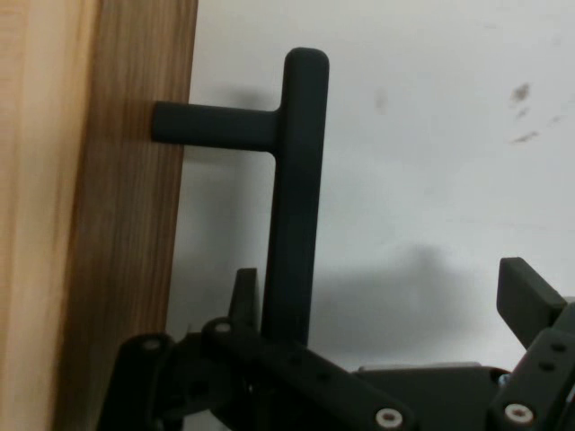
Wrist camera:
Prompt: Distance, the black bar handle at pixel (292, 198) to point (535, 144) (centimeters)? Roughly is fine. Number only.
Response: 13

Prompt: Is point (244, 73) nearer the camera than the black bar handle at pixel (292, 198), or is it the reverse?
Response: black bar handle at pixel (292, 198)

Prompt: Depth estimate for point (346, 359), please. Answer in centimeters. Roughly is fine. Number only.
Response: 23

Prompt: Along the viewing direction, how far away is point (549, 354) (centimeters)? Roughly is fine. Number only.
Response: 11

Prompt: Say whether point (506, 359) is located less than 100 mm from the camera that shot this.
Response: no

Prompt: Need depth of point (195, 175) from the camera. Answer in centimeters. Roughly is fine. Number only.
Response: 23

